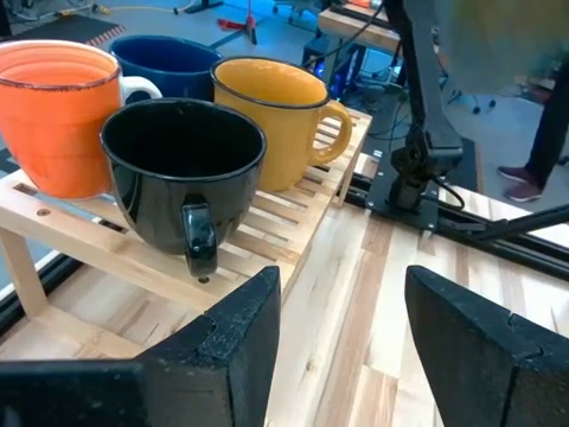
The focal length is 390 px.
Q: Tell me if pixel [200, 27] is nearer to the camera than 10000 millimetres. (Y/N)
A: Y.
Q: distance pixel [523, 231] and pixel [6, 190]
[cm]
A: 70.1 centimetres.
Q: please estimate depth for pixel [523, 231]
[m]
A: 0.622 metres.
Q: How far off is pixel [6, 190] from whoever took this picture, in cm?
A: 33.1 centimetres.
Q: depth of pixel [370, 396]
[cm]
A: 42.4 centimetres.
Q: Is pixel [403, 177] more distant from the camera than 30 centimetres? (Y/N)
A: Y.
